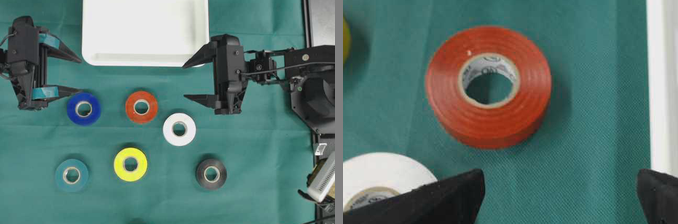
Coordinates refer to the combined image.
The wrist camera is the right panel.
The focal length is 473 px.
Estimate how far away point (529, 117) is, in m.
0.27
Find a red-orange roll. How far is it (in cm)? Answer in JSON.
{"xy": [526, 99], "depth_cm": 27.6}
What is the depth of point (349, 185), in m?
0.25
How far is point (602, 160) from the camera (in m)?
0.29
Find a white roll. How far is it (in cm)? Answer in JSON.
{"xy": [373, 174], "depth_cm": 25.5}
